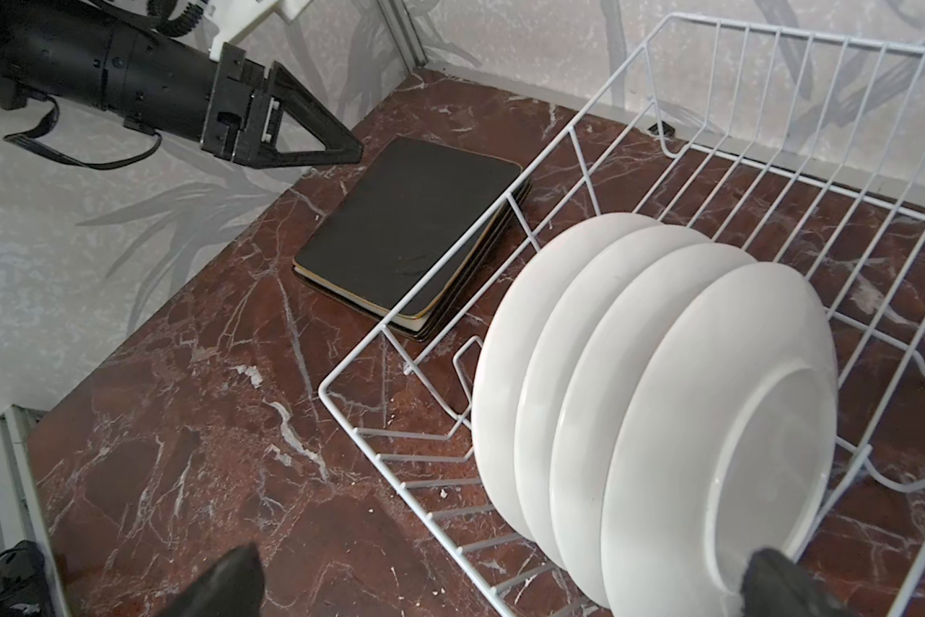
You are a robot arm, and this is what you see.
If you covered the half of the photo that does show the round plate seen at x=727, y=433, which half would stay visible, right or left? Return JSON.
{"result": "left"}

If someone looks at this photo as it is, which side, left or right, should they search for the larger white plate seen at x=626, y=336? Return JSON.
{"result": "right"}

